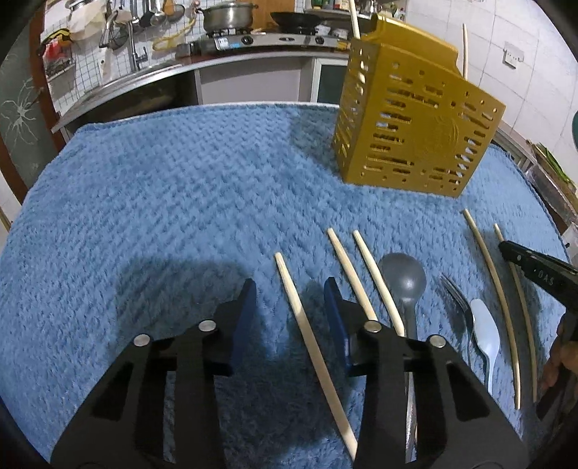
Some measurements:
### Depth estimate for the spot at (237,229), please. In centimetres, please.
15.5 cm

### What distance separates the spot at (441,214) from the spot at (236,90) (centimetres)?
96.4 cm

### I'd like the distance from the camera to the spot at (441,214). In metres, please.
0.181 m

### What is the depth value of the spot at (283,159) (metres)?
0.208 m

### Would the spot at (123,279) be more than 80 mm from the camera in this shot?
yes

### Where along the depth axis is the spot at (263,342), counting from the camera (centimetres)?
11.0 cm

